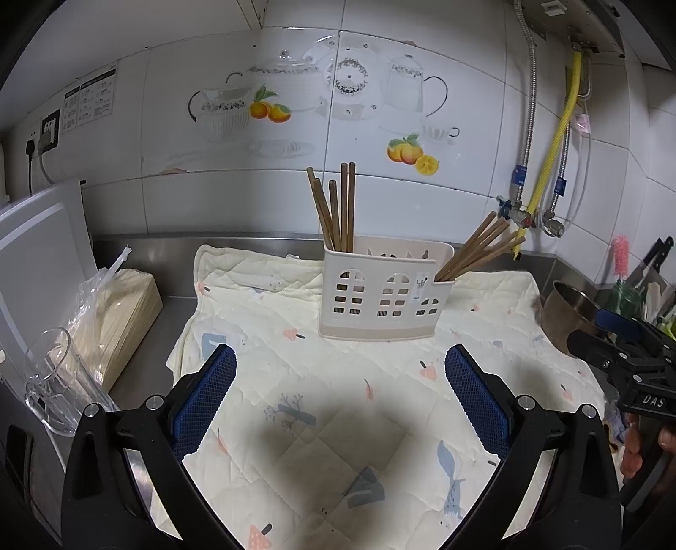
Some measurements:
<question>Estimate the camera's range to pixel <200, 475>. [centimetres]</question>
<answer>Approx. 16.8 cm</answer>
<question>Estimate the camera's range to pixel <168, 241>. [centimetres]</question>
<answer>Approx. 37.7 cm</answer>
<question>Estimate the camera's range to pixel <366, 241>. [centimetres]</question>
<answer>Approx. 37.5 cm</answer>
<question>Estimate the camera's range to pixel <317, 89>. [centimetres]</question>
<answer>Approx. 32.4 cm</answer>
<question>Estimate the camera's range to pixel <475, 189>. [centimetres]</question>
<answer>Approx. 44.0 cm</answer>
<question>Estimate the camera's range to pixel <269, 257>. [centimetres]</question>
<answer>Approx. 40.2 cm</answer>
